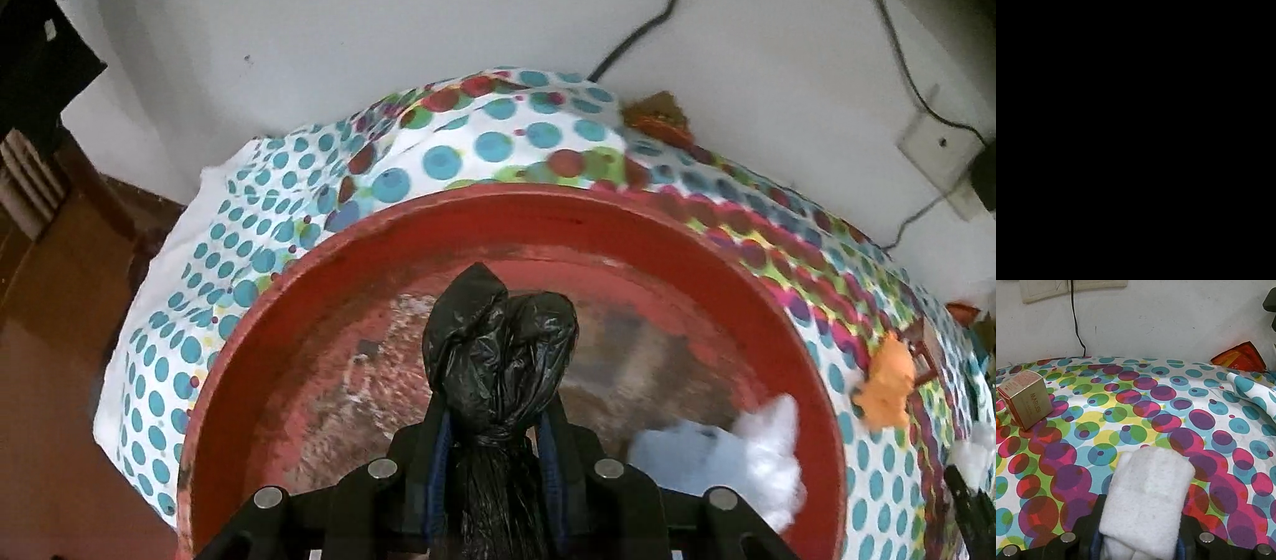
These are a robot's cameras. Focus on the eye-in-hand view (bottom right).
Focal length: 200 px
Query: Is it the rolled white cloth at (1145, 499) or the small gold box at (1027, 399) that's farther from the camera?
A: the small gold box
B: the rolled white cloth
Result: A
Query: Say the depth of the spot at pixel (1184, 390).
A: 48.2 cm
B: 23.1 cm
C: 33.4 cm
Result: B
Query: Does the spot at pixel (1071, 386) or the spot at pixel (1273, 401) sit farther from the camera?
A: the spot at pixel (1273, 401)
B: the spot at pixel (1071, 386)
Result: B
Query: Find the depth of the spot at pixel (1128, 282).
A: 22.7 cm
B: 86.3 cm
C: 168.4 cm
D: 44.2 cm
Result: A
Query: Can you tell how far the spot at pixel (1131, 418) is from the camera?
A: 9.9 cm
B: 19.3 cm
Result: B
